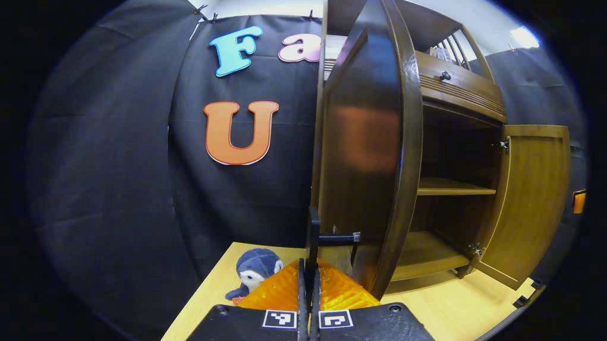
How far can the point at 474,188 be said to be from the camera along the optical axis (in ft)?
1.103

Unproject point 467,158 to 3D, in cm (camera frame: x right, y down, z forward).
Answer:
(53.6, -5.1, 45.2)

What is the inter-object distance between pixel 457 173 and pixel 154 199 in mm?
1065

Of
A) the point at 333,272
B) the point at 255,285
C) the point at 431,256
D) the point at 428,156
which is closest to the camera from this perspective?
the point at 333,272

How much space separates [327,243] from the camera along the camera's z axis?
0.120 metres

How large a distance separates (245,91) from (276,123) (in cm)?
20.7

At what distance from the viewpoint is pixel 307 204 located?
2.398ft

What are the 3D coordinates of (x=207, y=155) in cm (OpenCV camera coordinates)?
(-36.7, -6.6, 66.4)

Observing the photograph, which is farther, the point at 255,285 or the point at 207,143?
the point at 207,143

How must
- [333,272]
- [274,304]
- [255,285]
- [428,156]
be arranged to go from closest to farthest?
[274,304] → [333,272] → [255,285] → [428,156]

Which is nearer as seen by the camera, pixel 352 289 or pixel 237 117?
pixel 352 289

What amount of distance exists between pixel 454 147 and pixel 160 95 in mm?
1077

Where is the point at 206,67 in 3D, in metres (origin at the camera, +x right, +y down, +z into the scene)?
(-0.414, -0.499, 0.618)

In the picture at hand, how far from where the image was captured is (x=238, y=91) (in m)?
0.670

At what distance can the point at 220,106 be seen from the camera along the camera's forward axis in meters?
0.655

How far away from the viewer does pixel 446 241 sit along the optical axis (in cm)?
50.6

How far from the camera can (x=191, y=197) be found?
0.678 meters

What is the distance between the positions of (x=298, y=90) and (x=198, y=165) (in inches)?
20.09

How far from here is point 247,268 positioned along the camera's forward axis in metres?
0.288

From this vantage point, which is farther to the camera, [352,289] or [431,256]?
[431,256]

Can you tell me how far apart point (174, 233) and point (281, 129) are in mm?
623

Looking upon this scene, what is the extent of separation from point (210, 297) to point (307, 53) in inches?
40.15

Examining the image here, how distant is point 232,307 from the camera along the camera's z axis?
59mm
